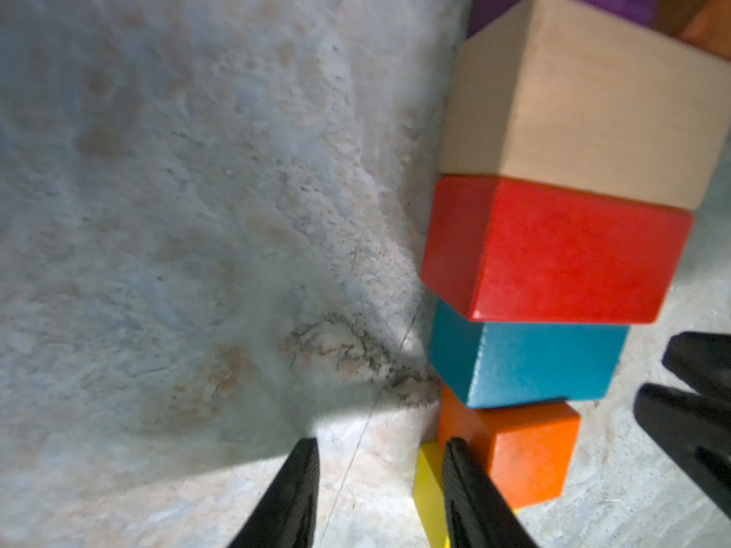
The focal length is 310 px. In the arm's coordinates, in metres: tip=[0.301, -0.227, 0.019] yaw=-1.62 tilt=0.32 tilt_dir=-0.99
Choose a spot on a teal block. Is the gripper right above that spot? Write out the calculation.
Teal block: at (502, 364)
Spot straight below the gripper: (370, 427)
Error right in the image ≈ 0.029 m
Error up in the image ≈ 0.032 m
Image right, in the arm's axes = (cos(yaw), sin(yaw)) = (cos(-1.62), sin(-1.62)) = (-0.049, -0.999)
Image up, in the arm's axes = (-sin(yaw), cos(yaw)) = (0.999, -0.049)
Move = error right × image right + error up × image up = 0.029 × (-0.049, -0.999) + 0.032 × (0.999, -0.049) = (0.031, -0.031) m
New position = tip + move = (0.301, -0.227) + (0.031, -0.031) = (0.332, -0.258) m
Length of the move = √(0.031² + (-0.031)²) = 0.044 m
Lined up (within 0.02 m)? 0.044 ≥ 0.02, so no
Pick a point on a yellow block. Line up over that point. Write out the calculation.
Yellow block: at (428, 470)
Spot straight below the gripper: (370, 427)
Error right in the image ≈ 0.019 m
Error up in the image ≈ -0.014 m
Image right, in the arm's axes = (cos(yaw), sin(yaw)) = (cos(-1.62), sin(-1.62)) = (-0.049, -0.999)
Image up, in the arm's axes = (-sin(yaw), cos(yaw)) = (0.999, -0.049)
Move = error right × image right + error up × image up = 0.019 × (-0.049, -0.999) + (-0.014) × (0.999, -0.049) = (-0.015, -0.018) m
New position = tip + move = (0.301, -0.227) + (-0.015, -0.018) = (0.286, -0.245) m
Length of the move = √((-0.015)² + (-0.018)²) = 0.023 m
Already lined up (within 0.02 m)? 0.023 ≥ 0.02, so no
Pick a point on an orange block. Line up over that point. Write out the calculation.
Orange block: at (521, 439)
Spot straight below the gripper: (370, 427)
Error right in the image ≈ 0.034 m
Error up in the image ≈ 0.013 m, ignoring height (the point only appears below the landing spot because of the viewpoint)
Image right, in the arm's axes = (cos(yaw), sin(yaw)) = (cos(-1.62), sin(-1.62)) = (-0.049, -0.999)
Image up, in the arm's axes = (-sin(yaw), cos(yaw)) = (0.999, -0.049)
Move = error right × image right + error up × image up = 0.034 × (-0.049, -0.999) + 0.013 × (0.999, -0.049) = (0.011, -0.035) m
New position = tip + move = (0.301, -0.227) + (0.011, -0.035) = (0.312, -0.262) m
Length of the move = √(0.011² + (-0.035)²) = 0.037 m
Already lined up (within 0.02 m)? 0.037 ≥ 0.02, so no
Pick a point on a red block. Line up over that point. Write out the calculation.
Red block: at (536, 253)
Spot straight below the gripper: (370, 427)
Error right in the image ≈ 0.031 m
Error up in the image ≈ 0.061 m
Image right, in the arm's axes = (cos(yaw), sin(yaw)) = (cos(-1.62), sin(-1.62)) = (-0.049, -0.999)
Image up, in the arm's axes = (-sin(yaw), cos(yaw)) = (0.999, -0.049)
Move = error right × image right + error up × image up = 0.031 × (-0.049, -0.999) + 0.061 × (0.999, -0.049) = (0.059, -0.034) m
New position = tip + move = (0.301, -0.227) + (0.059, -0.034) = (0.360, -0.261) m
Length of the move = √(0.059² + (-0.034)²) = 0.068 m
Already lined up (within 0.02 m)? 0.068 ≥ 0.02, so no
